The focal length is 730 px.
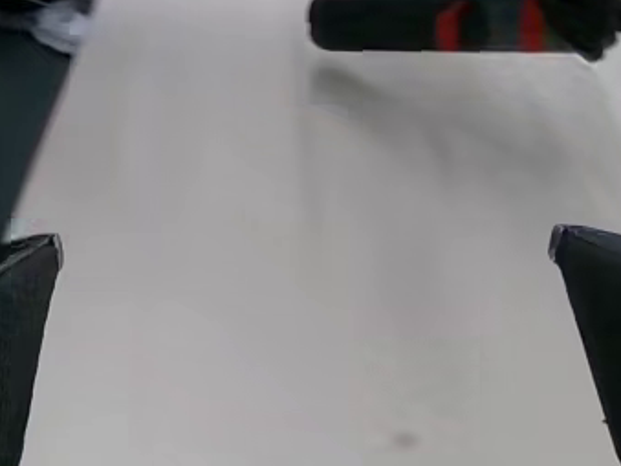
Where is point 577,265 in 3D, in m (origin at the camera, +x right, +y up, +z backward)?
(0.037, -0.004, -0.104)

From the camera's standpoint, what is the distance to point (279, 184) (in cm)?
34.0

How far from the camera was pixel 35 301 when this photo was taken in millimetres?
93

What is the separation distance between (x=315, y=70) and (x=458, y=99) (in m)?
0.081

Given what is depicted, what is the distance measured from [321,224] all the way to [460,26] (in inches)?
4.33

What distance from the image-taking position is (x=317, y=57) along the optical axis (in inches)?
15.94

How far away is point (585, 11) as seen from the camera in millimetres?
294

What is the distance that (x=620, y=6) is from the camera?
0.992ft

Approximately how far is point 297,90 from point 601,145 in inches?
6.67

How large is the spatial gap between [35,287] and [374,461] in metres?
0.195

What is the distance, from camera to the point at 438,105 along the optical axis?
401 millimetres

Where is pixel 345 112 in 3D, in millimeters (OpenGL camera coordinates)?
(18, 63, -382)

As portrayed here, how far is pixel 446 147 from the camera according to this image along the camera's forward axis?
38.2 centimetres

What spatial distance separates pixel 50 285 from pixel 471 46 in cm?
27.6

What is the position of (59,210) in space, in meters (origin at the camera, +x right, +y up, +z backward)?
(-0.107, 0.010, -0.300)

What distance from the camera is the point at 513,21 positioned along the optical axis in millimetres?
320

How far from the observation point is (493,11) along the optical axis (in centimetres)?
32.3

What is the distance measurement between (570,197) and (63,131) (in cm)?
25.3
